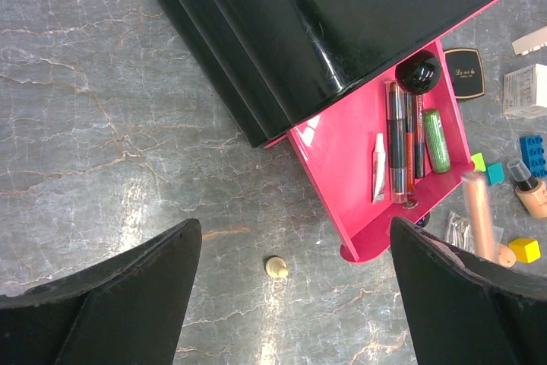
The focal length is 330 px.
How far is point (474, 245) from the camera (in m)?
0.21
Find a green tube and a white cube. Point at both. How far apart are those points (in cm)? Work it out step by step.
Green tube: pixel (434, 138), depth ≈ 34.0 cm
White cube: pixel (535, 84), depth ≈ 42.2 cm
Difference across the image ≈ 18.6 cm
Depth difference = 42.2 - 34.0 = 8.2 cm
Total distance = √(difference across the image² + depth difference²) = √(18.6² + 8.2²) = 20.3 cm
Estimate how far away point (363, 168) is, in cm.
32.0
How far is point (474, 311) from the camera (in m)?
0.08
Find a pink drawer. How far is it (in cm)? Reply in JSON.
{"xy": [332, 140], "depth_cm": 30.0}
